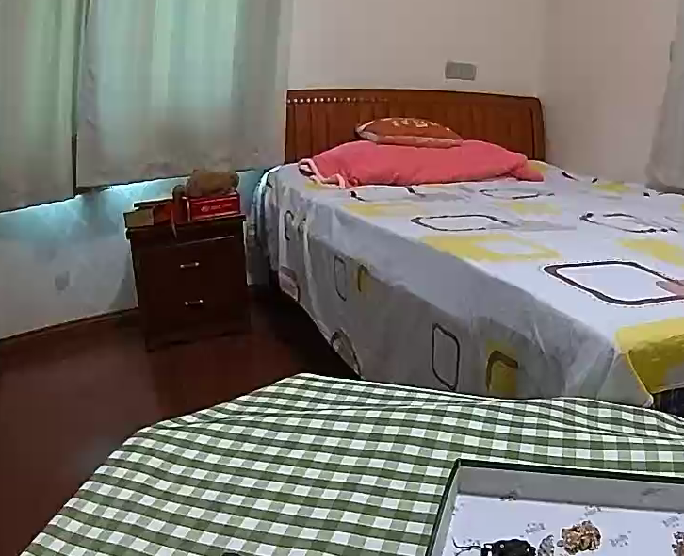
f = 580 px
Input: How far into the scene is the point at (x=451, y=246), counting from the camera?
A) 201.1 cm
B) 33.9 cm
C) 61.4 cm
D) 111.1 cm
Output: D)
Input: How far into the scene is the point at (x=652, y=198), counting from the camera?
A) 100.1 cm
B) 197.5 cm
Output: B)
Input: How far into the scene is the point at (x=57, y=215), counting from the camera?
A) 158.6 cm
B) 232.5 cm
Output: B)
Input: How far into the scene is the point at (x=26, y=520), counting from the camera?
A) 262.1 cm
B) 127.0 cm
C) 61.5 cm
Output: B)
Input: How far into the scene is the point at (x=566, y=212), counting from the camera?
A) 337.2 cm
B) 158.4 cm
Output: B)
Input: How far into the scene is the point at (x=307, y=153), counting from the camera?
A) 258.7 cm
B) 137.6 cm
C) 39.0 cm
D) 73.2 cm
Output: A)
